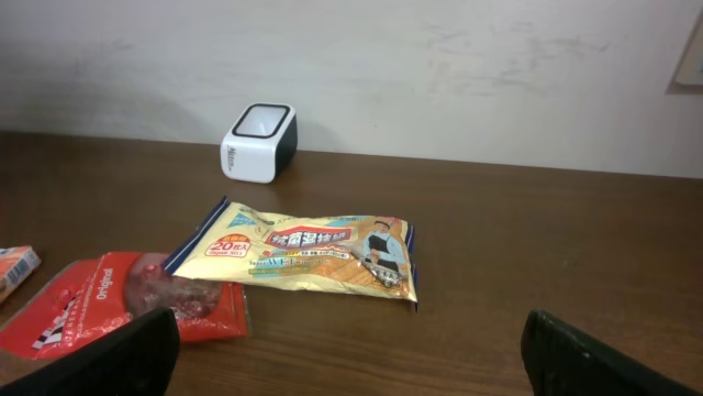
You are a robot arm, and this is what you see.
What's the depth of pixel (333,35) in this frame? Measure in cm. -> 55.5
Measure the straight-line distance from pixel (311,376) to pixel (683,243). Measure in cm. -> 44.5
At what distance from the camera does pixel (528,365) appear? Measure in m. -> 0.092
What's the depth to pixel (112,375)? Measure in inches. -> 2.8
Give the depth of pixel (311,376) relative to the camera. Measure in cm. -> 27.0
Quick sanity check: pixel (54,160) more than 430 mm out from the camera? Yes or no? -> yes
